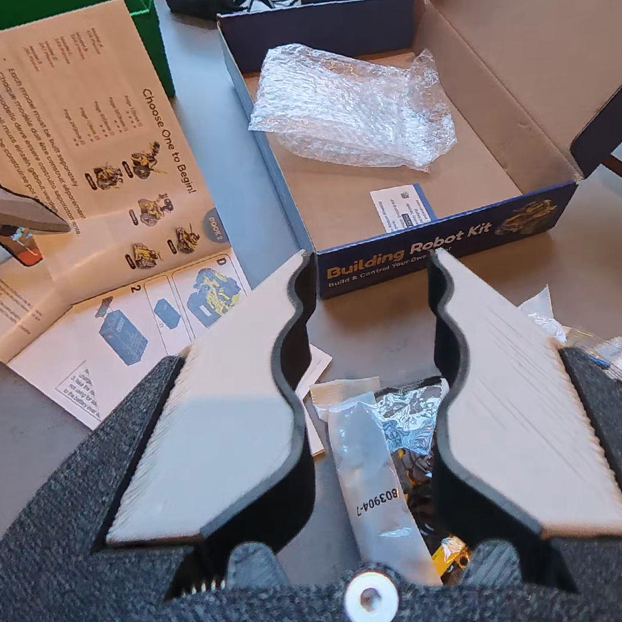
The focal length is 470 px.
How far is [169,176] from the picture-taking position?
14.54 inches

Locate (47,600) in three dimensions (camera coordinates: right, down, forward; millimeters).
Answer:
(-30, 34, 61)

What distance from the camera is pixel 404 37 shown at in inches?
21.28

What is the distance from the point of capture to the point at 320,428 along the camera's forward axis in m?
0.330

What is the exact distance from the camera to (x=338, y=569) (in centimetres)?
28.5

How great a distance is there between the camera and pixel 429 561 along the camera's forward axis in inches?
9.64

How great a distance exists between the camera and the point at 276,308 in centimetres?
11.0

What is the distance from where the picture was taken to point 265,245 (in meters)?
0.417

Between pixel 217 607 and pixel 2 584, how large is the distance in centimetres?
2.8

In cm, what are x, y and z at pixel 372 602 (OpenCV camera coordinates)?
(0.8, 3.3, 5.3)

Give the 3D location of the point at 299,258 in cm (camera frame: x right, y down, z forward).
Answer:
(-0.1, -1.5, 13.1)

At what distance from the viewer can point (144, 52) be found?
0.336 metres

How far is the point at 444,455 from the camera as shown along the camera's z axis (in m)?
0.071
